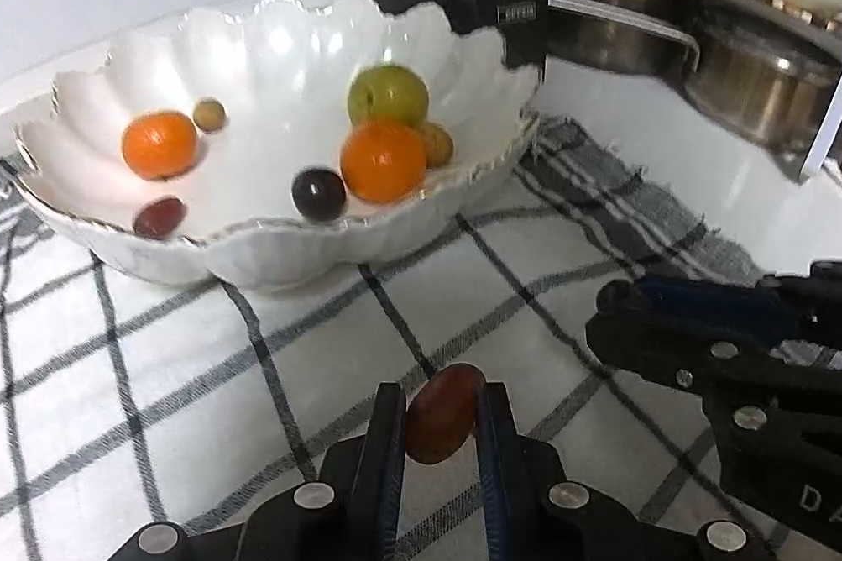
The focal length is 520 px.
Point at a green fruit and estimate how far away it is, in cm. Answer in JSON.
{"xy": [387, 91], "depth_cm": 28.3}
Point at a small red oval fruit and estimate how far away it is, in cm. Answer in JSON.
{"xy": [438, 422], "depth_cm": 11.9}
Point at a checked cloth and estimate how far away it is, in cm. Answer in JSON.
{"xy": [60, 444], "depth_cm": 15.8}
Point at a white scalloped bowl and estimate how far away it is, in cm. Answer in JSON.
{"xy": [279, 65], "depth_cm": 34.8}
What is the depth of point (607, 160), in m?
0.329
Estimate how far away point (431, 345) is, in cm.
21.4
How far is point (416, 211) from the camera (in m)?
0.181
